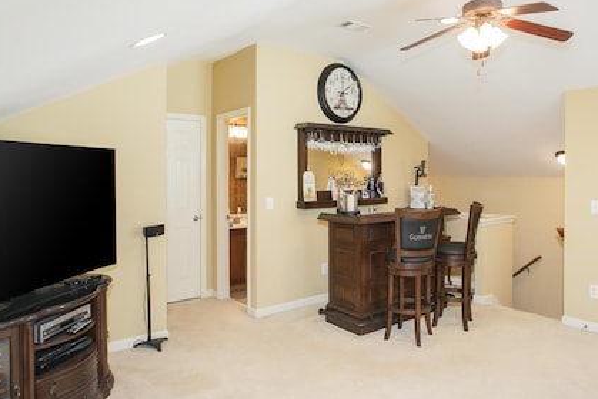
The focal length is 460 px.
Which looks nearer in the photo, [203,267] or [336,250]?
[336,250]

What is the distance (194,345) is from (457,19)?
3.26 metres

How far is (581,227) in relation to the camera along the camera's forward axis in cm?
404

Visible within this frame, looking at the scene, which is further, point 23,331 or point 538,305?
point 538,305

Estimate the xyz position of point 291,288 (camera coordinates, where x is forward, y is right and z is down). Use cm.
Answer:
(494, -6, 94)

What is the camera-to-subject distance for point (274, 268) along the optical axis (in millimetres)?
4806

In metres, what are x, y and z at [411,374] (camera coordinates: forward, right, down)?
(3.27, 0.81, 1.25)

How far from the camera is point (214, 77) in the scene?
17.6 ft

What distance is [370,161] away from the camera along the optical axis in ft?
18.2

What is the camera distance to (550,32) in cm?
257

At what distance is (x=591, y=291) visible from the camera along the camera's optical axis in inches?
157

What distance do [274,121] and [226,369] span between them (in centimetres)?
242

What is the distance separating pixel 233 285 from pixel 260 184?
6.24ft

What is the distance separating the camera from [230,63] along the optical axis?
510cm

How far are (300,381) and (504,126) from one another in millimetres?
3597

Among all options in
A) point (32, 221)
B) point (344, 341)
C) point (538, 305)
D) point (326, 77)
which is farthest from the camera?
point (538, 305)

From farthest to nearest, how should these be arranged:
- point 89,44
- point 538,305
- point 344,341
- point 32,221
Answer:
1. point 538,305
2. point 344,341
3. point 32,221
4. point 89,44

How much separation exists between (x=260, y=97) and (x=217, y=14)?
2028mm

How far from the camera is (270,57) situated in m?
4.71

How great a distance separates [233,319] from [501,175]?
162 inches

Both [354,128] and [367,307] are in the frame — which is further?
[354,128]

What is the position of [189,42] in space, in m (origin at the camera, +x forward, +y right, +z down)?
(3.34, -0.77, -1.12)

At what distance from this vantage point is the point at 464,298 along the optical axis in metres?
4.14
